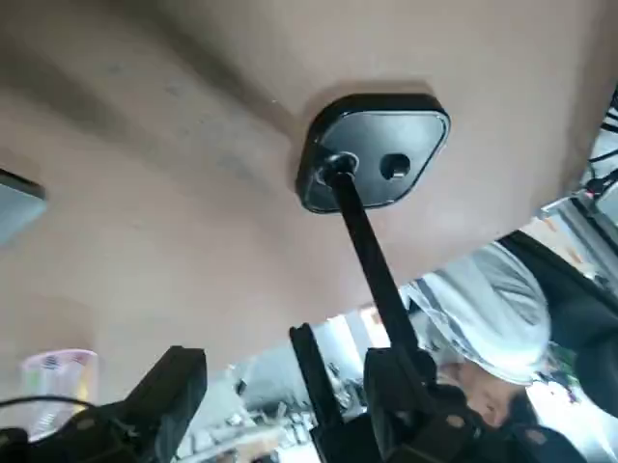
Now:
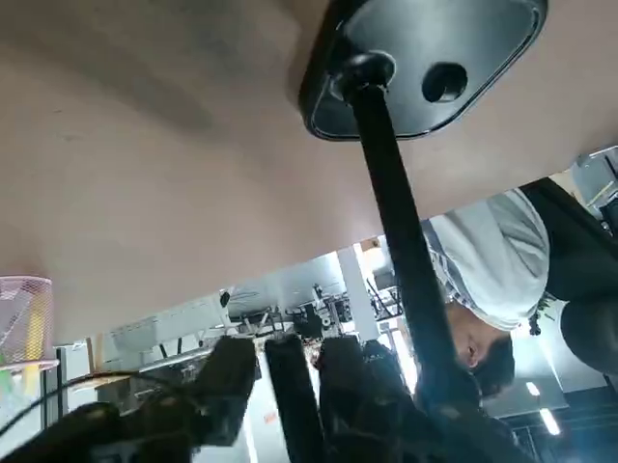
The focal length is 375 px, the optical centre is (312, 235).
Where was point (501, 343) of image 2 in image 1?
[519, 399]
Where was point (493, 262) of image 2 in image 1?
[490, 314]
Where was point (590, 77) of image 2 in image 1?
[511, 152]
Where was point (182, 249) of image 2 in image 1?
[207, 317]
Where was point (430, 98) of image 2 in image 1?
[387, 178]
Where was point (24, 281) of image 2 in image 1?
[76, 354]
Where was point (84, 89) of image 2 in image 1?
[153, 192]
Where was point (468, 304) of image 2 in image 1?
[475, 358]
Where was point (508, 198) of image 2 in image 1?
[493, 254]
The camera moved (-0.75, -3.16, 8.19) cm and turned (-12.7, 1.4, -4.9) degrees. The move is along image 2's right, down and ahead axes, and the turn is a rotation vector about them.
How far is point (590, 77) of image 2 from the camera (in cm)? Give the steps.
In image 1: (511, 152)
Lens distortion: small
Corrected for the turn = (511, 152) rotated by (12.7, -1.4, 4.9) degrees = (524, 79)
Shift in x = 524 - 590 = -66 px
Pixels from centre = 524 - 312 = 212 px
Depth = (focal length * move right - pixels from centre * move ahead) / shift = (375 * (-0.75) - 212 * 8.19) / (-66) = (-281.25 - 1736.28) / (-66) = -2017.53 / (-66) = 30.6 cm
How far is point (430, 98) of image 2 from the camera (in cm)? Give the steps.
In image 1: (387, 178)
Lens distortion: small
Corrected for the turn = (387, 178) rotated by (12.7, -1.4, 4.9) degrees = (390, 96)
Shift in x = 390 - 430 = -40 px
Pixels from centre = 390 - 312 = 78 px
Depth = (focal length * move right - pixels from centre * move ahead) / shift = (375 * (-0.75) - 78 * 8.19) / (-40) = (-281.25 - 638.82) / (-40) = -920.07 / (-40) = 23.0 cm
